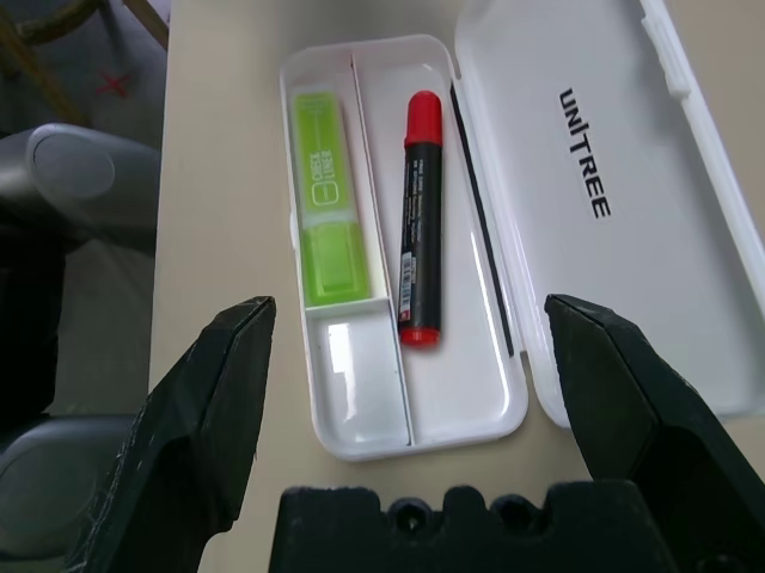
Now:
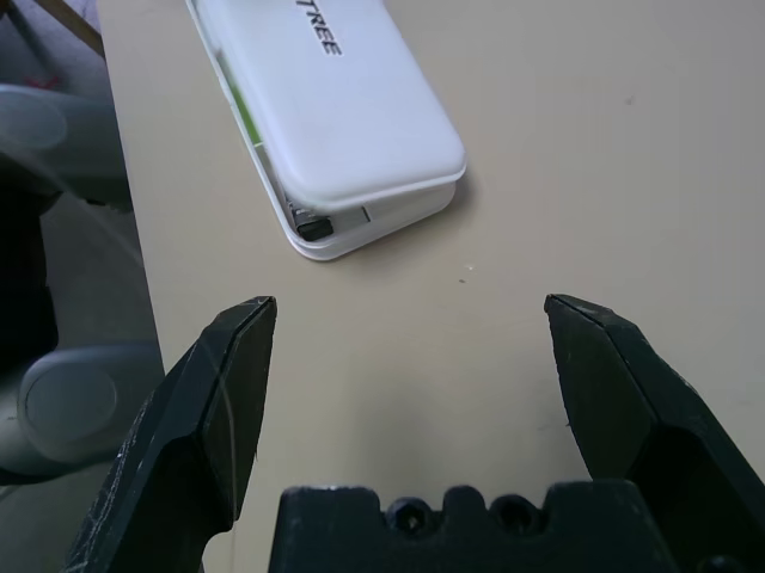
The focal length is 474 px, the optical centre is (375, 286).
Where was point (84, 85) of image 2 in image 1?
[152, 87]
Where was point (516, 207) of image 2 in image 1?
hidden
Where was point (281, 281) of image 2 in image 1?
[295, 475]
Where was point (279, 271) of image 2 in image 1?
[294, 462]
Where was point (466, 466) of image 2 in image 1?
out of view
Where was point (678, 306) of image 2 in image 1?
out of view
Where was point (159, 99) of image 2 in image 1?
[206, 223]
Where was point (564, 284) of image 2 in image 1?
hidden
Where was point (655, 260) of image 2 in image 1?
hidden
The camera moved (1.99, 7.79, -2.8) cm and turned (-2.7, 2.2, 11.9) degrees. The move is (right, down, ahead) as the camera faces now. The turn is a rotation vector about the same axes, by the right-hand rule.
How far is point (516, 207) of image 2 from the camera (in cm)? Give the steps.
Match in image 1: hidden, so can't triangulate
Depth by eye: about 23.0 cm
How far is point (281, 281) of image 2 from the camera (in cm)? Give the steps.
Match in image 1: (295, 475)
Lens distortion: small
Without the rotation = (295, 475) rotated by (2.7, -2.2, -11.9) degrees = (316, 465)
Parallax in y = 465 - 281 = 184 px
Pixels from centre = 465 - 286 = 179 px
Depth = (focal length * move down - pixels from centre * move ahead) / parallax = (474 * 7.79 - 179 * (-2.8)) / 184 = (3692.46 - (-501.2)) / 184 = 4193.66 / 184 = 22.8 cm
